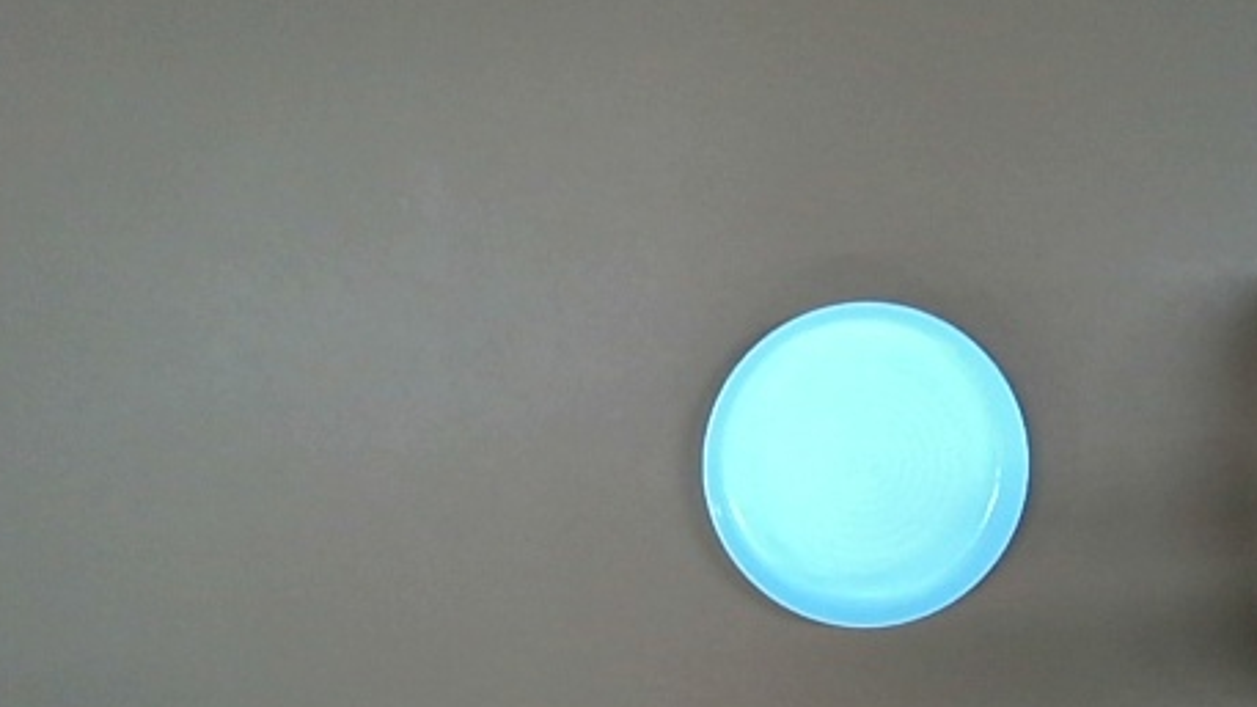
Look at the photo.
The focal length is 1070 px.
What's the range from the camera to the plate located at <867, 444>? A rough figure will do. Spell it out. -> Six hundred twenty-two millimetres
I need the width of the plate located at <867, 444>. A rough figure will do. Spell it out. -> One hundred eighty-five millimetres
